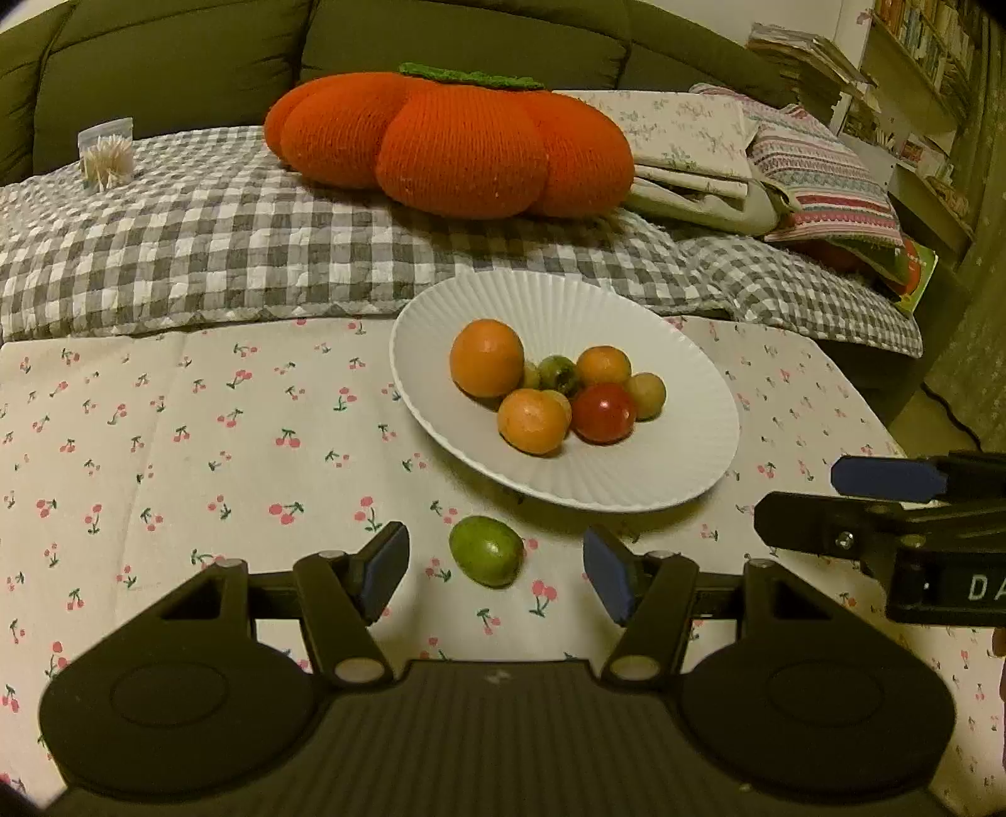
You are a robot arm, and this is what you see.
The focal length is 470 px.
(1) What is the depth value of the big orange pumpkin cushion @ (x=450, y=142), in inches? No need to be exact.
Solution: 11 in
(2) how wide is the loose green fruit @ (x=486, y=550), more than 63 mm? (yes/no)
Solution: no
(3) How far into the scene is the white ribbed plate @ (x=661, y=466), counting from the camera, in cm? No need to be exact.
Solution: 24 cm
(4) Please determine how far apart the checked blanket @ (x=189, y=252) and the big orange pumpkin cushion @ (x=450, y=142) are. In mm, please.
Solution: 202 mm
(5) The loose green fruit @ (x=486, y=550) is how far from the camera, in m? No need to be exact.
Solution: 0.19 m
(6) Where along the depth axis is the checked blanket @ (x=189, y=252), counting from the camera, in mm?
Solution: 269 mm
